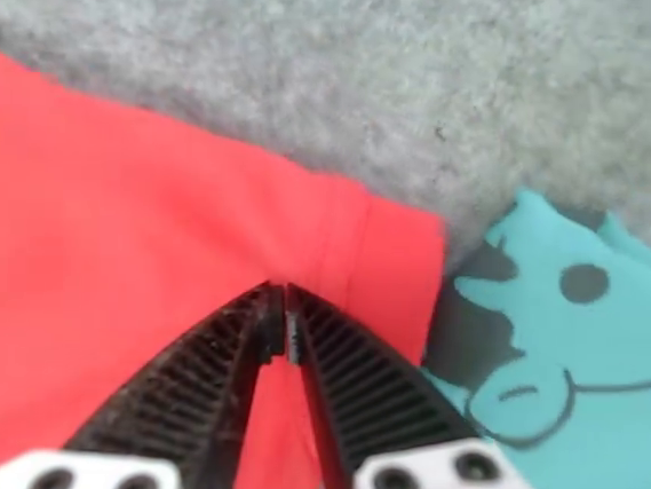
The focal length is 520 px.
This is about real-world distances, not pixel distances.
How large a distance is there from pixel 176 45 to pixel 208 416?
0.243ft

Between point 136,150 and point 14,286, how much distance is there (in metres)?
0.046

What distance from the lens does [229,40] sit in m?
0.108

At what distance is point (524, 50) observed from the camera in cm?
11.3

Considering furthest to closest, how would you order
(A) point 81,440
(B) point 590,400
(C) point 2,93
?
1. (B) point 590,400
2. (C) point 2,93
3. (A) point 81,440

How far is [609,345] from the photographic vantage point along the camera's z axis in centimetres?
12.1

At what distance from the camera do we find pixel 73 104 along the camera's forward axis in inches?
4.26

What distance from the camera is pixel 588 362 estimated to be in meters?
0.124

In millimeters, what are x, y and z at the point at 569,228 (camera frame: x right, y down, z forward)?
(51, -3, 110)

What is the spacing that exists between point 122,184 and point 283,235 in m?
0.038

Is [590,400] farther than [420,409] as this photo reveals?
Yes

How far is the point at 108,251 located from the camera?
0.399ft

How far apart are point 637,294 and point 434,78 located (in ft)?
0.211

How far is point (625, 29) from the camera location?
0.113 m

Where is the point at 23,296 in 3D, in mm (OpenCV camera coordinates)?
(-73, 12, 124)

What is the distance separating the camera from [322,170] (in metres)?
0.119

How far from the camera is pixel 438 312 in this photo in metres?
0.124

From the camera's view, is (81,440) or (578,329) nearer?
(81,440)

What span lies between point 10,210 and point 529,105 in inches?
4.68

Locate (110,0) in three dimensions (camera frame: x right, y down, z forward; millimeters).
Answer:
(-44, -49, 103)

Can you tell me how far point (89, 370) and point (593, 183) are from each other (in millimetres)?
132

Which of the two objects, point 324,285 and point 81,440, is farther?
point 324,285

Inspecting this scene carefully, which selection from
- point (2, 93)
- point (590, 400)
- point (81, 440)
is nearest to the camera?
point (81, 440)
